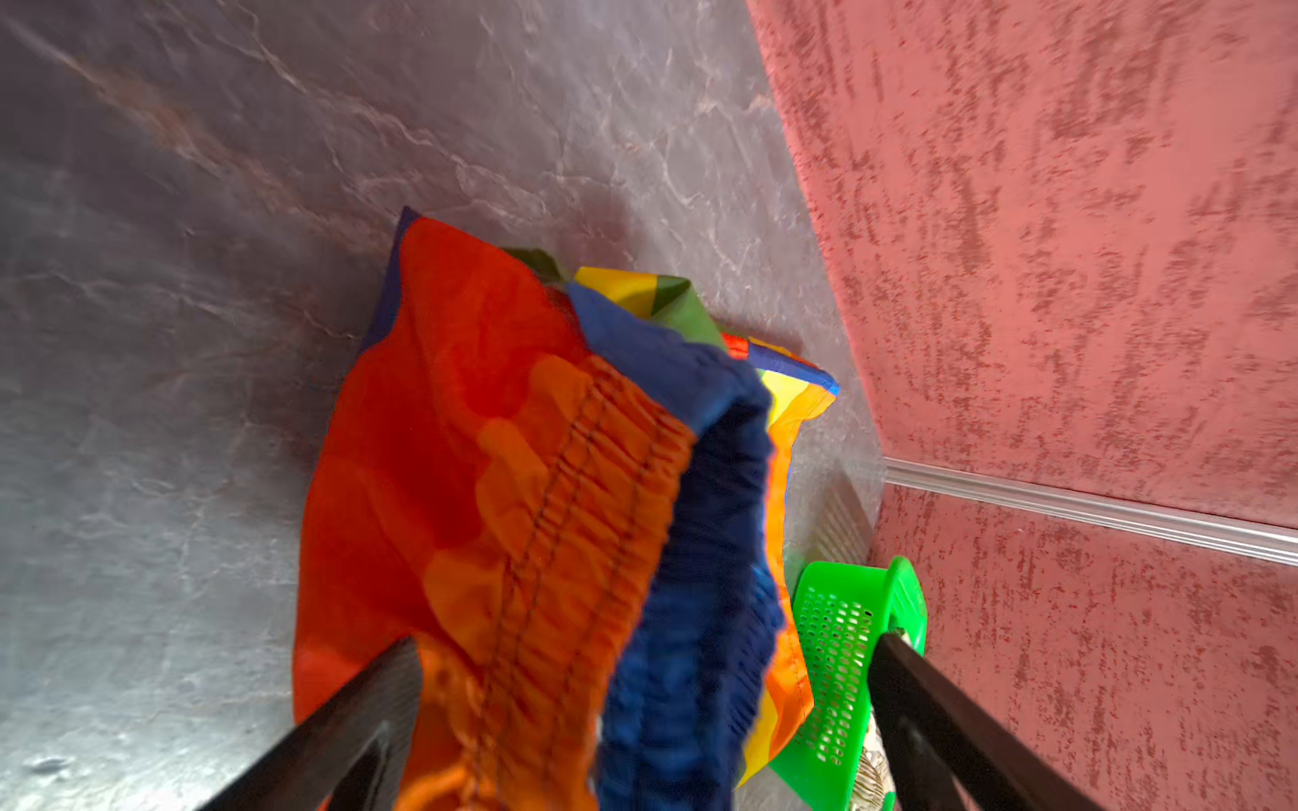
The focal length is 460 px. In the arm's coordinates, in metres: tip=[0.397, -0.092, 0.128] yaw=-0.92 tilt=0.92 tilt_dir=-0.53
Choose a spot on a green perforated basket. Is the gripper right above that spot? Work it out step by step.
Green perforated basket: pixel (854, 603)
Where the gripper would land: (390, 518)
Error right in the image: about 0.396 m
Error up in the image: about -0.192 m
Image right, in the arm's axes = (cos(yaw), sin(yaw)) = (cos(-0.92), sin(-0.92)) = (0.606, -0.796)
Image up, in the arm's axes = (-sin(yaw), cos(yaw)) = (0.796, 0.606)
Move = error right * image right + error up * image up = 0.396 * (0.606, -0.796) + (-0.192) * (0.796, 0.606) = (0.087, -0.432) m
Goal = tip + move = (0.397, -0.092) + (0.087, -0.432) = (0.484, -0.524) m
Length of the move = sqrt(0.087^2 + (-0.432)^2) = 0.441 m
Lined up (within 0.02 m)? 0.441 >= 0.02, so no
